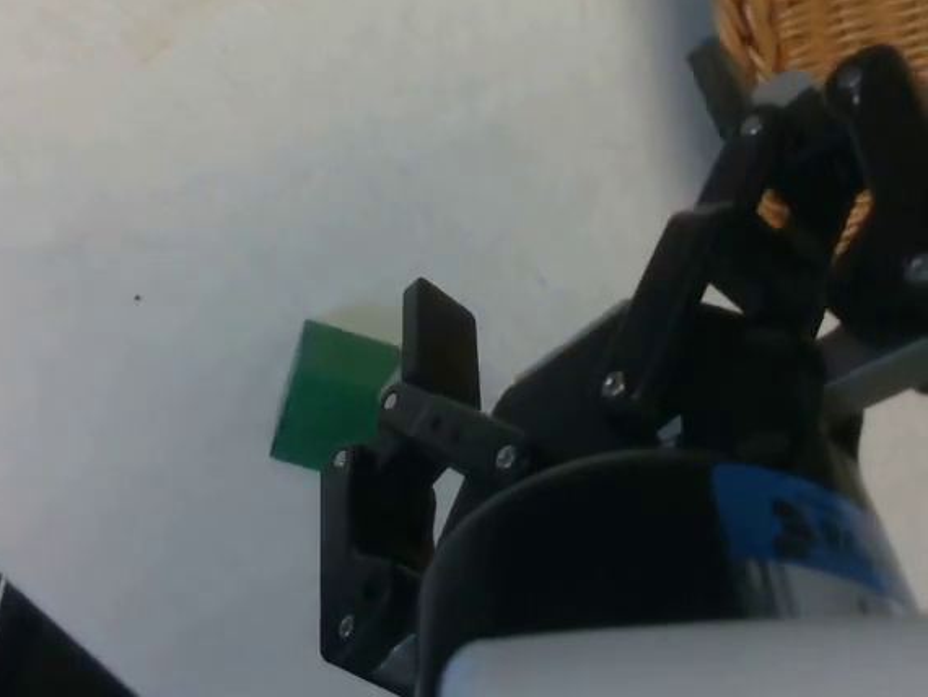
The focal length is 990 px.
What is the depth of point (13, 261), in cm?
45.3
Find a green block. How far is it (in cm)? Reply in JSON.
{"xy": [339, 372], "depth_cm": 43.2}
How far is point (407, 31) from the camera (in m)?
0.414
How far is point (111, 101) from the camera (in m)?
0.424
